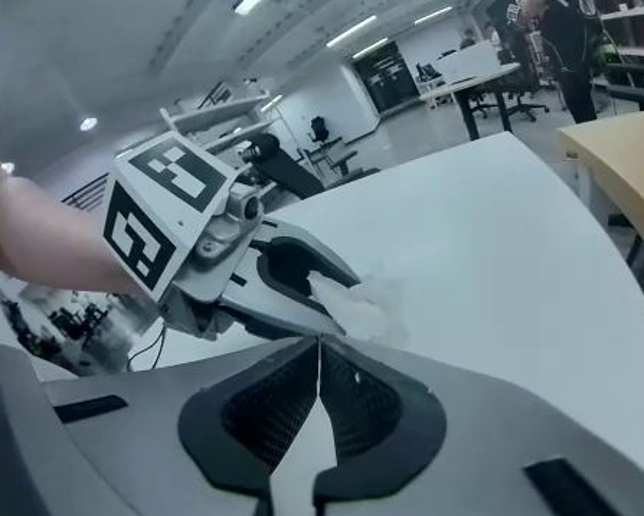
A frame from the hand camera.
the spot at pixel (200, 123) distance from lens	221.4 cm
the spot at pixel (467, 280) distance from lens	16.8 cm
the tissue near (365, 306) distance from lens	15.6 cm
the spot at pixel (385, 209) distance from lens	33.5 cm
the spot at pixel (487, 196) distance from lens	22.4 cm
